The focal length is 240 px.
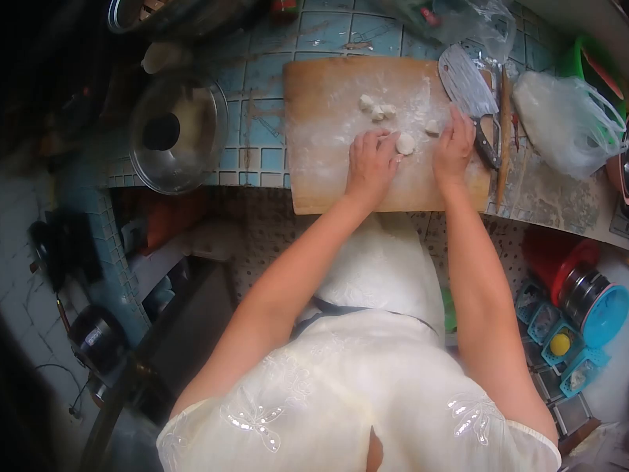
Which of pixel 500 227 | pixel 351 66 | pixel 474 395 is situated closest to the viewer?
pixel 474 395

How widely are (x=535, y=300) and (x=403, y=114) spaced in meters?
1.786

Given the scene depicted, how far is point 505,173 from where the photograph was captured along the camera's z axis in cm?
37.7

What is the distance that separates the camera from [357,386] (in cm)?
17.6

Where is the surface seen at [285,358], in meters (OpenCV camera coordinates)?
(-0.031, 0.118, 0.213)

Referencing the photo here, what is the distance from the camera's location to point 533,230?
1050 millimetres

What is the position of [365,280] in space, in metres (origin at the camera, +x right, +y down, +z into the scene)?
(0.088, 0.079, 0.413)

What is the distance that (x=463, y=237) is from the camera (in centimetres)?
30.1

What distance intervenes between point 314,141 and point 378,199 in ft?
0.518

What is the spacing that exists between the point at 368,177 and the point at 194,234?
3.478 ft

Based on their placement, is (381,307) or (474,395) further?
(381,307)

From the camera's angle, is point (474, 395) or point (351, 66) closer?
point (474, 395)

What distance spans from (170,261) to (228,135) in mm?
844

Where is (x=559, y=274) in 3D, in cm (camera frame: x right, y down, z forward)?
(133.6, 20.2, 80.3)

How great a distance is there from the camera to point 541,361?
840 millimetres

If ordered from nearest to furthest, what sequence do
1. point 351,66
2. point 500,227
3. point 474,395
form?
1. point 474,395
2. point 351,66
3. point 500,227

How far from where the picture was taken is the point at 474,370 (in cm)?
20.5

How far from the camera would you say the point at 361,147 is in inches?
14.08

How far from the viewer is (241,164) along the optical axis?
1.544 feet

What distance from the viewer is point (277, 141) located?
44.1cm

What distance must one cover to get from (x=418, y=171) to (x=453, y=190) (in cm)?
9.8

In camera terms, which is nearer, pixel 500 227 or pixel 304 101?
pixel 304 101

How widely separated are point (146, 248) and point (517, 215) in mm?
1269
